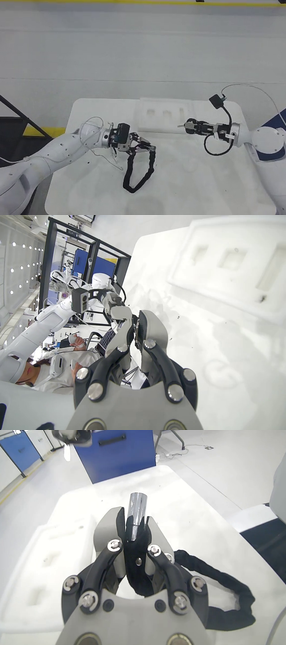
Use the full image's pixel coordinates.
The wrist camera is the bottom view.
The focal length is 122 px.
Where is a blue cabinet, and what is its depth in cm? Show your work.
Location: (117, 447)
Opposite edges: (79, 458), (153, 436)
Size in the image = √((153 − 79)² + (458 − 436)²) = 77 px
Actual size ≈ 40.1 cm
Depth = focal length × actual size / size in the image = 122 × 40.1 / 77 = 63.5 cm
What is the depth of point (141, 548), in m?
0.11
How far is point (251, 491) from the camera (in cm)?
123.7
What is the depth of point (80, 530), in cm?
37.3
